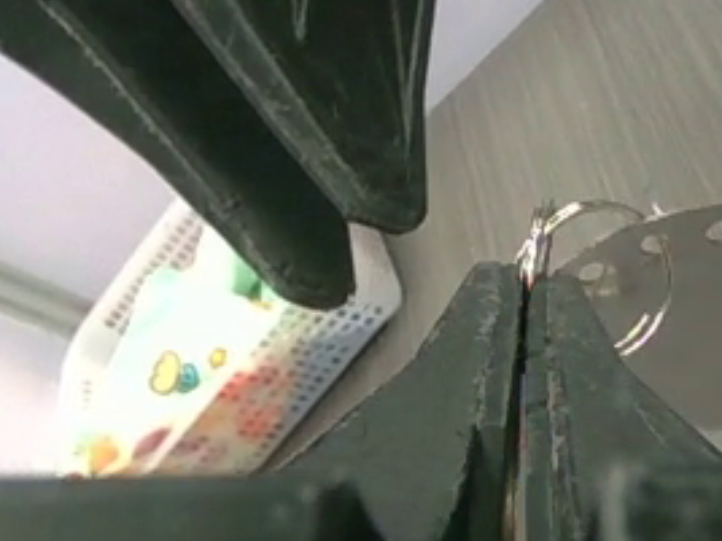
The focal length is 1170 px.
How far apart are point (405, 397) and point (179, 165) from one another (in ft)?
0.384

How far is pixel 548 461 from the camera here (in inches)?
3.46

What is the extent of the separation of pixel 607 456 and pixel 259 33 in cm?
12.2

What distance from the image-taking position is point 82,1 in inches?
8.62

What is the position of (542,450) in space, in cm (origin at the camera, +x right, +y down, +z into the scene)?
(1.4, 1.4, 9.1)

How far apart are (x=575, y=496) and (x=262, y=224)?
13.6 centimetres

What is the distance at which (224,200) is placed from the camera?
208 mm

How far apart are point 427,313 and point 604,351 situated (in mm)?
751

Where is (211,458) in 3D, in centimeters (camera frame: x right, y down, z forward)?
(-10.8, 13.9, 91.8)

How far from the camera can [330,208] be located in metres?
0.218

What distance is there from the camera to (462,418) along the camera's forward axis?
0.316ft

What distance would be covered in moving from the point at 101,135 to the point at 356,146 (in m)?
0.876

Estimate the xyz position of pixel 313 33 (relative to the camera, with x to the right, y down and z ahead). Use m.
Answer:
(-0.008, -0.041, 0.200)

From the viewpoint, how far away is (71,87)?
8.63 inches

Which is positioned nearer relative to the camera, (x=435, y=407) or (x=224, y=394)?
(x=435, y=407)

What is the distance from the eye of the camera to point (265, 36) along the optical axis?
0.191 m

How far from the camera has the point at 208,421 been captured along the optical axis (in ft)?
2.899

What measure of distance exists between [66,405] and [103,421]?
191 mm

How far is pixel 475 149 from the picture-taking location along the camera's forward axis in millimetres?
908
